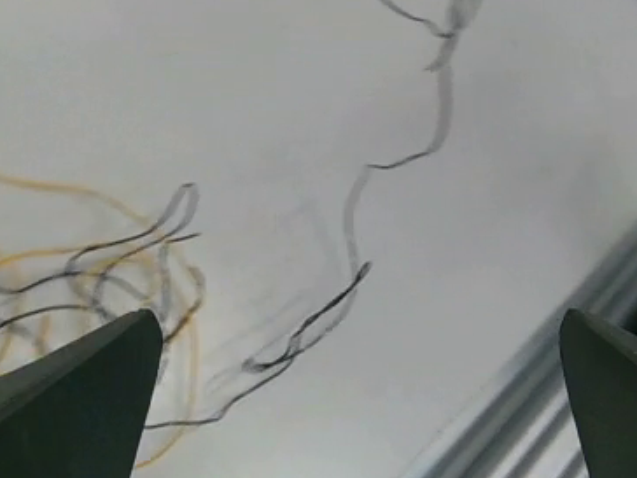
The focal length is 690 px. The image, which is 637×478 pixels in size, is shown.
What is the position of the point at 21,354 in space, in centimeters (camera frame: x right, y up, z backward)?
(-12.9, -5.1, -30.8)

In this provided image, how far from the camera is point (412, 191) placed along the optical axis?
1.465 ft

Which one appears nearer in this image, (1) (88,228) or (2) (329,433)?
(1) (88,228)

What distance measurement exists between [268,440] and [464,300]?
163 millimetres

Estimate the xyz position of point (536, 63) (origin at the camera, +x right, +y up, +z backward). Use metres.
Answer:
(0.179, 0.144, -0.553)

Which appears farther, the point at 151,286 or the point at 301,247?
the point at 301,247

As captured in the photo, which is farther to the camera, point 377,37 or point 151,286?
point 377,37

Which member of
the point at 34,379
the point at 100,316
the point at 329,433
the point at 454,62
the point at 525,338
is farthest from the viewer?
the point at 454,62

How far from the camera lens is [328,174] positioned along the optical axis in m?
0.418

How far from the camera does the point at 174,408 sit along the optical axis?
33.2 cm

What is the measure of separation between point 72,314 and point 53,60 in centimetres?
13.0

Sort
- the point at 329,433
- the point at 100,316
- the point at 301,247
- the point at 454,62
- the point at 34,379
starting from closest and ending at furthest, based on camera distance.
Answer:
the point at 34,379 < the point at 100,316 < the point at 329,433 < the point at 301,247 < the point at 454,62

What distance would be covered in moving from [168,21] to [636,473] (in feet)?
1.170

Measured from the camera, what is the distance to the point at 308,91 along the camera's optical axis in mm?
429

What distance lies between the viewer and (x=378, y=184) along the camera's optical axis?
1.423ft

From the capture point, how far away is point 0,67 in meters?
0.341

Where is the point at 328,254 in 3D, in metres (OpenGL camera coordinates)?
(0.006, -0.009, -0.401)

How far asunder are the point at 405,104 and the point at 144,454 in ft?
0.910

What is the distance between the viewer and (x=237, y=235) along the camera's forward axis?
0.376m

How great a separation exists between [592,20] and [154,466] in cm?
53.6

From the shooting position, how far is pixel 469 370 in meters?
0.427

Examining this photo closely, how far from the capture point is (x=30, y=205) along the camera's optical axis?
1.078 feet

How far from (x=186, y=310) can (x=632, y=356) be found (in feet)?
0.879
